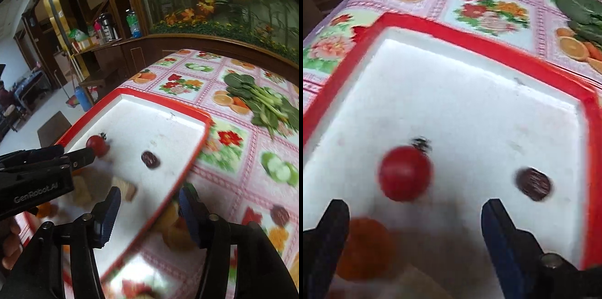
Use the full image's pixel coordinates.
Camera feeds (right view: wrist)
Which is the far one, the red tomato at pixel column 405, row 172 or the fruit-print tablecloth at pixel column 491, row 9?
The fruit-print tablecloth.
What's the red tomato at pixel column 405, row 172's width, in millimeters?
Around 31 millimeters.
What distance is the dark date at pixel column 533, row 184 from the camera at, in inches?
Around 6.6 inches.
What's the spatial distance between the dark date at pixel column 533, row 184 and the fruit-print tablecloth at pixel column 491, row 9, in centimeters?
Around 22.3 centimeters.
